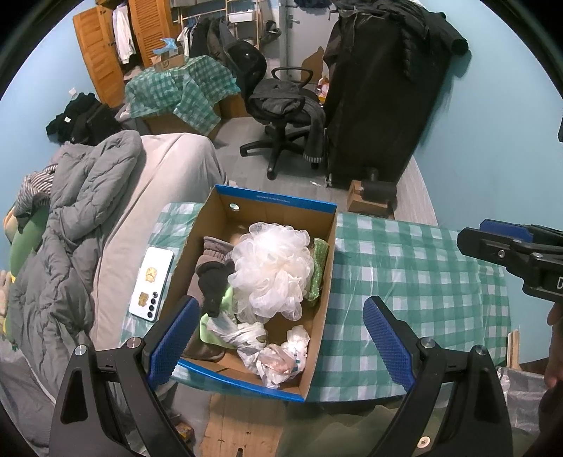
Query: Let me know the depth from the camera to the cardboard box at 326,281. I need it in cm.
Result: Its depth is about 32.1 cm.
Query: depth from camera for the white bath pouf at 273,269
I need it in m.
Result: About 0.301 m from the camera.
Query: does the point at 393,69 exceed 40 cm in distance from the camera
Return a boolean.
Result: True
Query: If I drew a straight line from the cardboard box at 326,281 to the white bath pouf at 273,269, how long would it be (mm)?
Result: I get 85 mm.
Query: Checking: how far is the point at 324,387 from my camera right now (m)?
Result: About 0.310 m from the camera.
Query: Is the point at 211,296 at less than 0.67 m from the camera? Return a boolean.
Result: True
